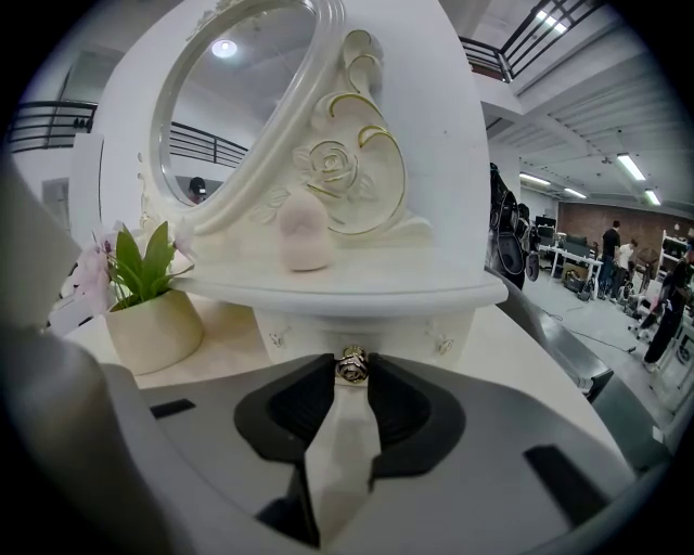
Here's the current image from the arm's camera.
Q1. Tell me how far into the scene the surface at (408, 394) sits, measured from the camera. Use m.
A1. 0.066

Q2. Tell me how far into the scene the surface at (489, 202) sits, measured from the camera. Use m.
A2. 0.194

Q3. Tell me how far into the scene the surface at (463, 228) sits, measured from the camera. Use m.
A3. 0.209

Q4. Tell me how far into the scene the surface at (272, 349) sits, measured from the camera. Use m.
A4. 0.130

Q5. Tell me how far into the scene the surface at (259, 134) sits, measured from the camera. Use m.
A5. 0.160

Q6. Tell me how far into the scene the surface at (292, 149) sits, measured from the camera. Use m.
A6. 0.170

